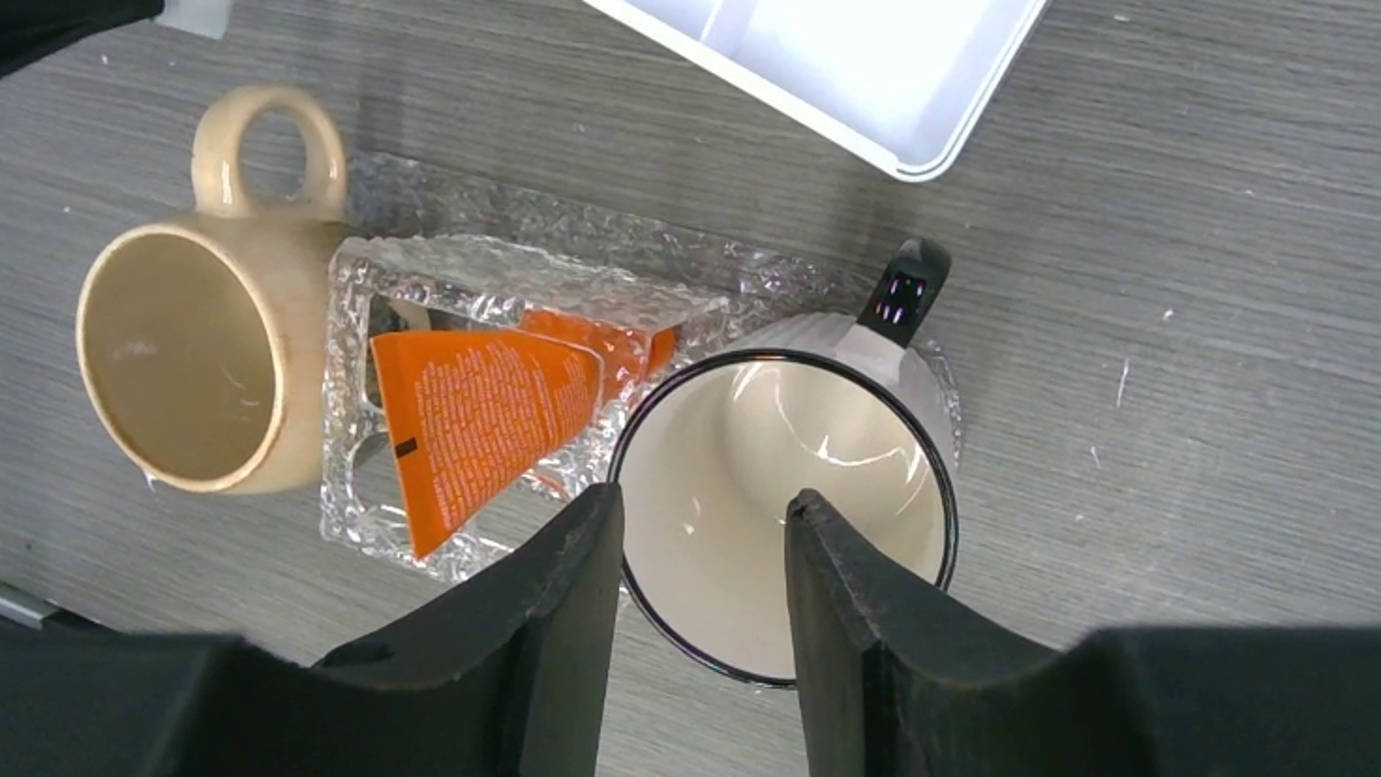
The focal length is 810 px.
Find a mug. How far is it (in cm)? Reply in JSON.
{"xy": [201, 303], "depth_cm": 29.0}
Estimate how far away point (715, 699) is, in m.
0.335
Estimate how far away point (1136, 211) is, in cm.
25.2
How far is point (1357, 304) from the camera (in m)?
0.241
